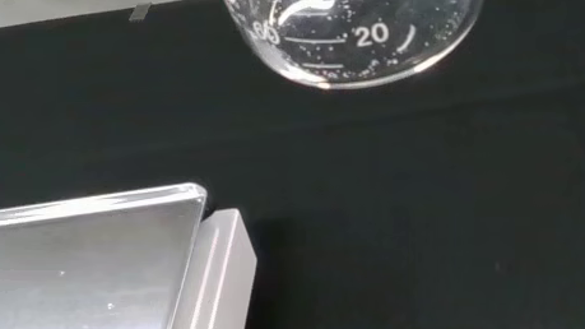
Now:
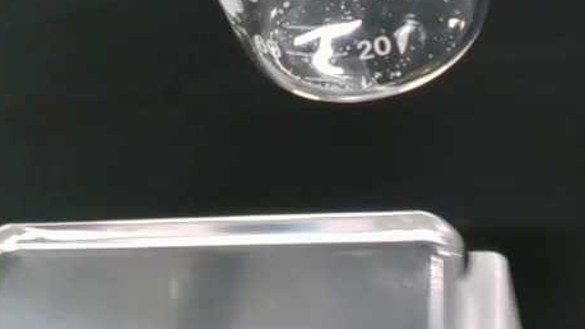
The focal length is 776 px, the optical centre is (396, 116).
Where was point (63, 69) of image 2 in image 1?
out of view
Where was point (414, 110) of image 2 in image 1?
[214, 162]
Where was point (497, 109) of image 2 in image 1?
[265, 157]
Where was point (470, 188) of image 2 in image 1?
[243, 200]
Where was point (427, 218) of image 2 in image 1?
[193, 187]
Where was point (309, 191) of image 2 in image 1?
hidden
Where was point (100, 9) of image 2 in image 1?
out of view
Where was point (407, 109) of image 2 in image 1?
[209, 162]
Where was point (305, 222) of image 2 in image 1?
[127, 198]
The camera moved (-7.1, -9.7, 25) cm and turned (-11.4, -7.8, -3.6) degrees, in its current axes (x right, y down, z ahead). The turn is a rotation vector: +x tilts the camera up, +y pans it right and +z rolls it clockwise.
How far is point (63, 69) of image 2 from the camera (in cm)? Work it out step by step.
In image 1: out of view, so can't triangulate
Estimated depth ≈ 50.5 cm
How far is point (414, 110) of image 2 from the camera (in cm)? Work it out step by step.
In image 1: (214, 162)
Lens distortion: small
Corrected for the turn = (214, 162) rotated by (11.4, 7.8, 3.6) degrees = (324, -1)
Parallax in y = -1 - 110 = -111 px
Pixels from centre = -1 - 116 = -117 px
Depth = (focal length · move down - pixels from centre · move ahead) / parallax = (776 · (-9.7) - (-117) · 25) / (-111) = (-7527.2 - (-2925)) / (-111) = -4602.2 / (-111) = 41.5 cm
